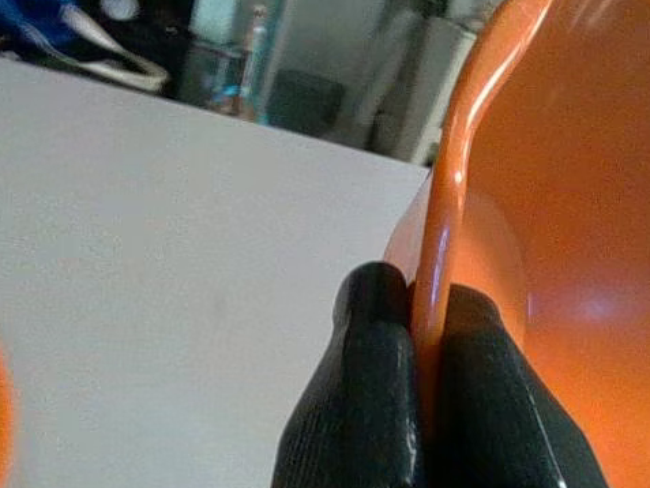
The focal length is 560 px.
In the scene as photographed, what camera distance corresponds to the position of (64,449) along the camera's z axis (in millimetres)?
255

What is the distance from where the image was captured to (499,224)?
0.18m

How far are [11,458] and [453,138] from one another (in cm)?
24.5

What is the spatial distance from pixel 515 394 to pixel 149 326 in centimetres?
31.6

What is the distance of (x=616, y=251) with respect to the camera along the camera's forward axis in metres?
0.19

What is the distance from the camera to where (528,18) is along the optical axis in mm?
93

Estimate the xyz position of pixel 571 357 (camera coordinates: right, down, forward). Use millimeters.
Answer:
(89, 41, 192)

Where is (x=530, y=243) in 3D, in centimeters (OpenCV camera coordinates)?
(7.2, 0.0, 18.7)

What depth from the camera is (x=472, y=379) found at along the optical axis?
6.5 cm

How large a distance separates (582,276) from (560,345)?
0.086ft

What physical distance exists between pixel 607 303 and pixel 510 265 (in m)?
0.04

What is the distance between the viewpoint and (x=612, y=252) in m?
0.19

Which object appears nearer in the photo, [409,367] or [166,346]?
[409,367]

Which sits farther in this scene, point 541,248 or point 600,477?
point 541,248

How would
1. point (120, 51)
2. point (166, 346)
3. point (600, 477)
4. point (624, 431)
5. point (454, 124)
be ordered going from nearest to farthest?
point (600, 477) → point (454, 124) → point (624, 431) → point (166, 346) → point (120, 51)

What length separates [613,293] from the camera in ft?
0.62

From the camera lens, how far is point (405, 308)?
79mm

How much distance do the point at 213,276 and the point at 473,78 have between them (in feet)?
1.16

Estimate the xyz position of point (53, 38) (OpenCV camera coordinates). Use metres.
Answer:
(-0.380, -0.288, 0.814)

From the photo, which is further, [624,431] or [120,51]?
[120,51]

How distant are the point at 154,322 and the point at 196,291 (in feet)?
0.16

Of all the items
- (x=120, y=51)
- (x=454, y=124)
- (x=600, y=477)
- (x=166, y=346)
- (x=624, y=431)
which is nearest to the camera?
(x=600, y=477)

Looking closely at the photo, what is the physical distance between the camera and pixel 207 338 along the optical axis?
0.35 meters
